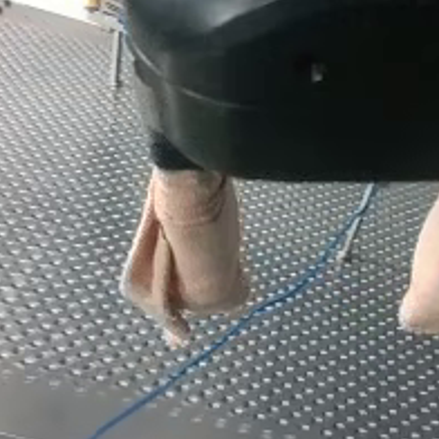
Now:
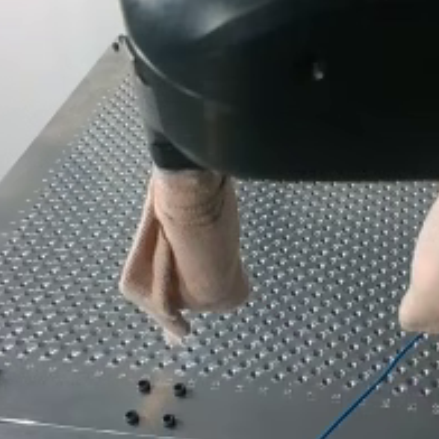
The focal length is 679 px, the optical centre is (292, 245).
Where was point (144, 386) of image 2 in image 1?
out of view
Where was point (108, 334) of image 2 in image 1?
out of view
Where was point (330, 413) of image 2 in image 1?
[117, 414]
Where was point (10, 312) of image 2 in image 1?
out of view
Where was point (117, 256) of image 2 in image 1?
out of view
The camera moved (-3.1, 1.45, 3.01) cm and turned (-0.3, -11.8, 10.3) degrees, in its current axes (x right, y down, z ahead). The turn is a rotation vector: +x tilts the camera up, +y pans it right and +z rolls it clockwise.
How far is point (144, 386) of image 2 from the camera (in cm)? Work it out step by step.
In image 1: out of view, so can't triangulate
Estimated depth ≈ 57.2 cm
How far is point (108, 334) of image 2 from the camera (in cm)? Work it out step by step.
In image 1: out of view, so can't triangulate
Estimated depth ≈ 61.9 cm
